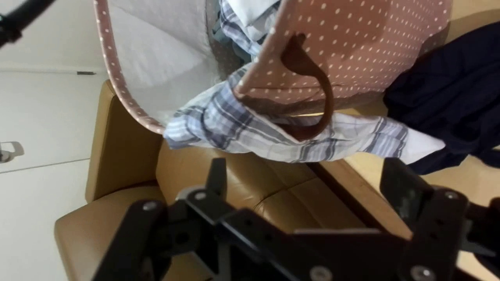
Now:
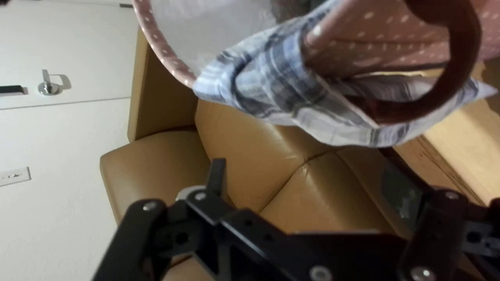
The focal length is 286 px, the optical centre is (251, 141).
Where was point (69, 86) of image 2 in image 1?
[22, 153]
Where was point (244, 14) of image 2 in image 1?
[196, 80]
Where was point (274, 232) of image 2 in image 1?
on the gripper
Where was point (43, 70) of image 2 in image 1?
out of view
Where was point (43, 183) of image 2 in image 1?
out of view
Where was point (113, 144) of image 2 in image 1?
[68, 208]
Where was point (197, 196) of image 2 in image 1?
on the gripper
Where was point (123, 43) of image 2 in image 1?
[79, 107]
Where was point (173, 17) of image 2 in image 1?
[141, 86]
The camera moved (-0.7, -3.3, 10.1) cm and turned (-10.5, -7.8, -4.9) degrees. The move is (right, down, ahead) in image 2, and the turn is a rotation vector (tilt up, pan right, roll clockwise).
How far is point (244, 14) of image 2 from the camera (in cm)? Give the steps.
Same point in image 1: (196, 80)
Lens distortion: small
Without the rotation = (196, 80) rotated by (10.5, 7.8, 4.9) degrees = (242, 21)
Disparity in y = 21 - 14 = 7 px, too small to triangulate
Depth by eye ≈ 39.0 cm
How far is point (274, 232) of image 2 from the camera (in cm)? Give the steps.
Same point in image 1: it moves with the camera, so can't triangulate
Depth by eye ≈ 8.8 cm
